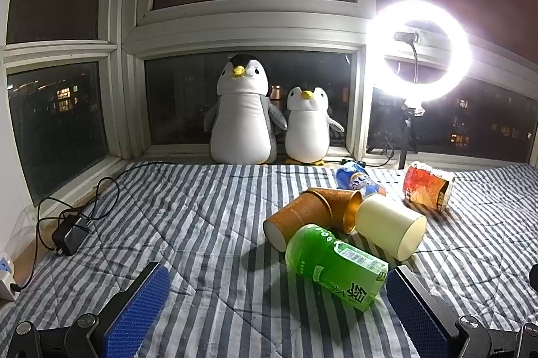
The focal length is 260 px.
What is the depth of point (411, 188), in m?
0.482
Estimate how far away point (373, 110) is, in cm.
72.6
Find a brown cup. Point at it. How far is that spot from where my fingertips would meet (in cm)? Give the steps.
Where the fingertips would meet: at (277, 255), depth ≈ 13.1 cm
Brown cup: at (309, 206), depth ≈ 37.7 cm
Forward = object depth - fingertip depth = 37.7 - 13.1 = 24.6 cm
Right of the fingertips ≈ 4.5 cm
Down from the fingertips ≈ -0.6 cm
Distance = sqrt(forward^2 + right^2 + down^2) = sqrt(24.6^2 + 4.5^2 + (-0.6)^2) = 25.0 cm
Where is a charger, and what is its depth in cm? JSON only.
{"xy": [71, 232], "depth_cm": 33.7}
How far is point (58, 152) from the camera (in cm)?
49.5
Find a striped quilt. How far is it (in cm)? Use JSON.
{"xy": [249, 350], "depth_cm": 22.9}
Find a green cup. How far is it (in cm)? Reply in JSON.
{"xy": [354, 274], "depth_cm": 26.5}
